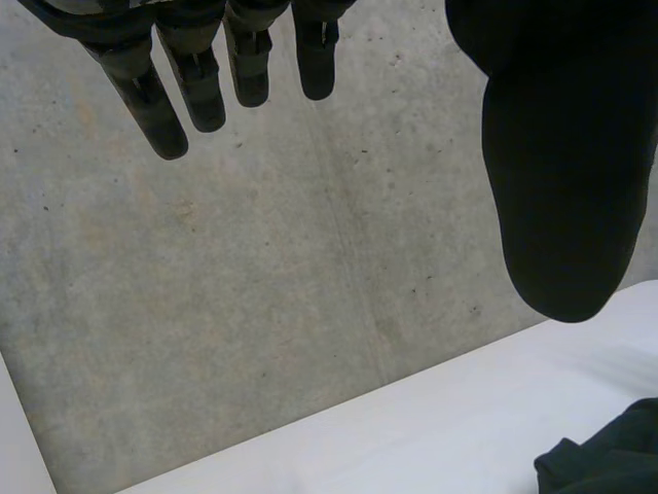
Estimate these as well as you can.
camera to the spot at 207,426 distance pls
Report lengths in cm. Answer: around 68.1 cm
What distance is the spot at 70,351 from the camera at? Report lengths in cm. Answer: around 62.4 cm
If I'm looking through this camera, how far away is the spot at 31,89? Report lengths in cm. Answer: around 58.5 cm
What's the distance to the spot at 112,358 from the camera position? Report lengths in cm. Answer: around 63.9 cm
